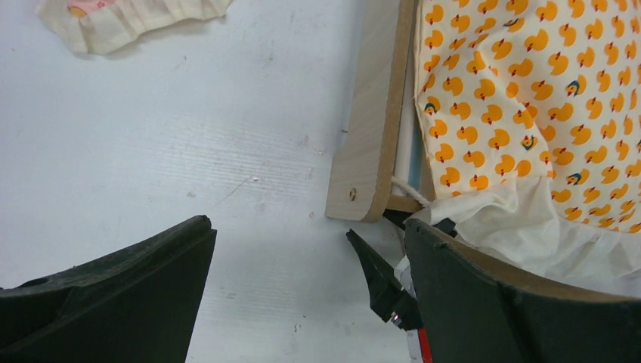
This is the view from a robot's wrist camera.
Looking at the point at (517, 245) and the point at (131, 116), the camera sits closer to the point at (517, 245).
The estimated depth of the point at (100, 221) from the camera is 0.339m.
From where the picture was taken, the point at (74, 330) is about 0.066m away.
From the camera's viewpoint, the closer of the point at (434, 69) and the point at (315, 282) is the point at (434, 69).
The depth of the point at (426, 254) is 0.118m.
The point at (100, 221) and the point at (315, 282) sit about 0.241m from each other.
